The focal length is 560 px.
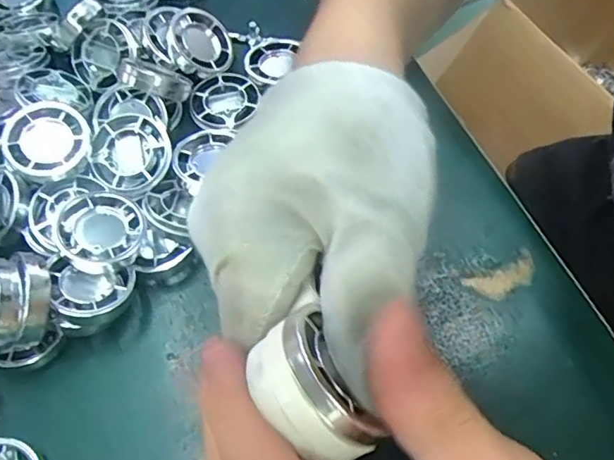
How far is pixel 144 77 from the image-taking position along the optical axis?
281 mm

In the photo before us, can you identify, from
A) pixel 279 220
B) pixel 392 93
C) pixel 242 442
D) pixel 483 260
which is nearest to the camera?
pixel 242 442

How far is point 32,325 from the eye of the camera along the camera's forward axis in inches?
8.55

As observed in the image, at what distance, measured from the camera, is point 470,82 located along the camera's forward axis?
636 mm

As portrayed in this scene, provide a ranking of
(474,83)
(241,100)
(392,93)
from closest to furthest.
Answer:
(392,93) → (241,100) → (474,83)

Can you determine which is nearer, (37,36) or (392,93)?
(392,93)

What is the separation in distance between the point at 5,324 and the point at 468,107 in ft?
1.834

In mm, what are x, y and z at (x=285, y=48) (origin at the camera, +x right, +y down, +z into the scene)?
(-12, -104, 327)

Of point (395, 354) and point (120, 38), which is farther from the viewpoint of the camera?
point (120, 38)

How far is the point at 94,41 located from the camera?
1.019 feet

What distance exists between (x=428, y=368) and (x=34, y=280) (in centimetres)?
16.8

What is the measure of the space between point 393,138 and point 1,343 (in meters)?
0.168

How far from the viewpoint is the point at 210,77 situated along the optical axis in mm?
312

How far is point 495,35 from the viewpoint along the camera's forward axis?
0.624m

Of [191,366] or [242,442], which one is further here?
[191,366]

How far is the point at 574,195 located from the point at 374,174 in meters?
0.268

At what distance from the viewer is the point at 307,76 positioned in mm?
195

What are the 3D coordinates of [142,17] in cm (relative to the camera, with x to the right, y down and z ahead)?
(-9.7, -12.5, 33.2)

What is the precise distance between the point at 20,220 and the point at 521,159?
0.374 m

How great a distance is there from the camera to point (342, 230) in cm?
15.7

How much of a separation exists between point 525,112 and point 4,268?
62.3 centimetres

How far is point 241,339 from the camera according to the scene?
152mm

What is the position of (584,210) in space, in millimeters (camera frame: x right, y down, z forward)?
(178, -12, 371)
